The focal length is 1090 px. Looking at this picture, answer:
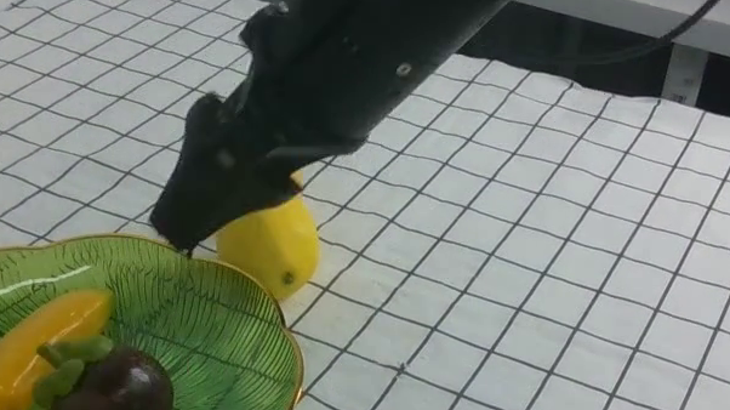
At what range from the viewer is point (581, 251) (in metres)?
0.783

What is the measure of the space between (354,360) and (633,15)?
0.672 meters

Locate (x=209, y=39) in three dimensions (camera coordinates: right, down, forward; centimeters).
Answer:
(-14.5, -15.3, 103.7)

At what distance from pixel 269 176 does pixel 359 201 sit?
0.340m

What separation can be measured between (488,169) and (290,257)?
24.6 cm

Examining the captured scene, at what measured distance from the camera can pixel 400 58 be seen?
456mm

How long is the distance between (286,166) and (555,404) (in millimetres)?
259

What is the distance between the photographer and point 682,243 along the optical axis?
31.46 inches

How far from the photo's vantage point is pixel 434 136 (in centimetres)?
91.5

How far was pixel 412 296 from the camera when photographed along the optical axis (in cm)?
72.8

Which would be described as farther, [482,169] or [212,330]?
[482,169]

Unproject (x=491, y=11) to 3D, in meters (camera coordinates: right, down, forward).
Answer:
(0.051, -0.077, 0.449)

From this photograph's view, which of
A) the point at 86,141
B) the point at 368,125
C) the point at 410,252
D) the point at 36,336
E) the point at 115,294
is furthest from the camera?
the point at 86,141

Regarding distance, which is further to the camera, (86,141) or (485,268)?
(86,141)

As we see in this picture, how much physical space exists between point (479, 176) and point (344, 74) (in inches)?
16.26

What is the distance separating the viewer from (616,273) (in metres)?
0.763

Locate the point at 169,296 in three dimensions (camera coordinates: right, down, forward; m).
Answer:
(-0.124, 0.058, 0.687)

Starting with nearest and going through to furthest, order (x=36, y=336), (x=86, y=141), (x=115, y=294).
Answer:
(x=36, y=336) < (x=115, y=294) < (x=86, y=141)

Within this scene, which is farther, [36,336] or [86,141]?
[86,141]

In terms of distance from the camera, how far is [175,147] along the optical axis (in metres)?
0.867

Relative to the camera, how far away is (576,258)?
77.7 cm

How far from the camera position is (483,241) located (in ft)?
2.586

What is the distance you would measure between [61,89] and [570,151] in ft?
1.408
